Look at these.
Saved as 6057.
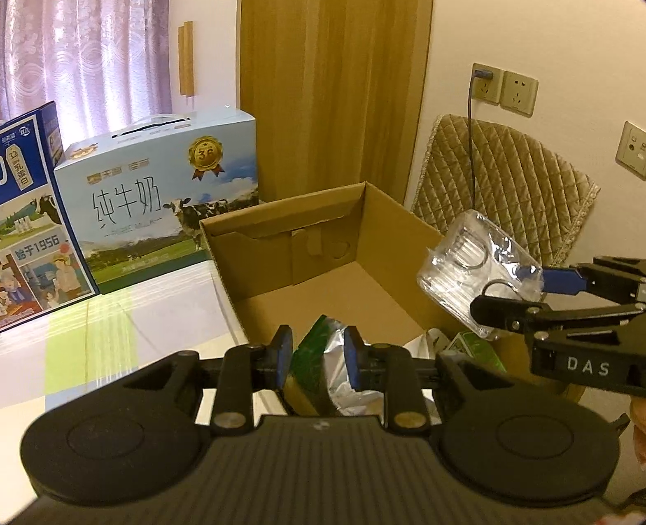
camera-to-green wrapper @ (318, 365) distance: 250 millimeters
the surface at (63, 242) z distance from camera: 289 millimeters
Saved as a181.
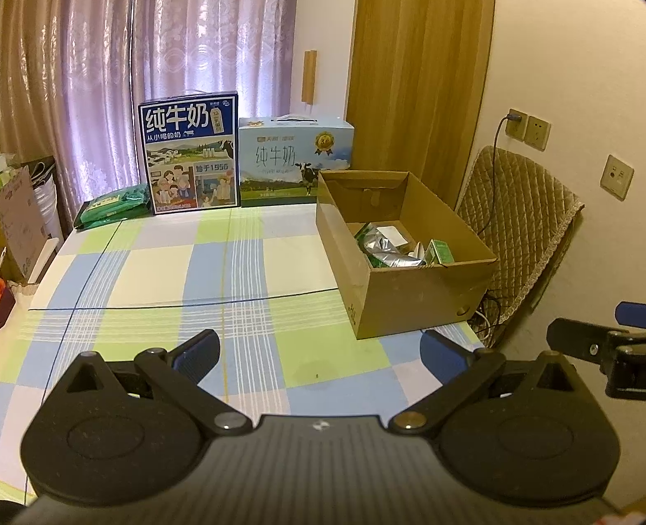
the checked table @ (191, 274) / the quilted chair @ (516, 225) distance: 832 millimeters
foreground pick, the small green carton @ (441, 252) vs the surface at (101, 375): The surface at (101, 375)
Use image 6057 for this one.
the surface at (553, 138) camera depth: 461 millimeters
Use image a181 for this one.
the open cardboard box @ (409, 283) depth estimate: 379 millimeters
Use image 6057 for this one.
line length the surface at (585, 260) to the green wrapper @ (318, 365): 620 millimeters
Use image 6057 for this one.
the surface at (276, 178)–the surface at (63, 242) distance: 409 millimeters
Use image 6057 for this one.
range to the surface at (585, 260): 481 millimeters
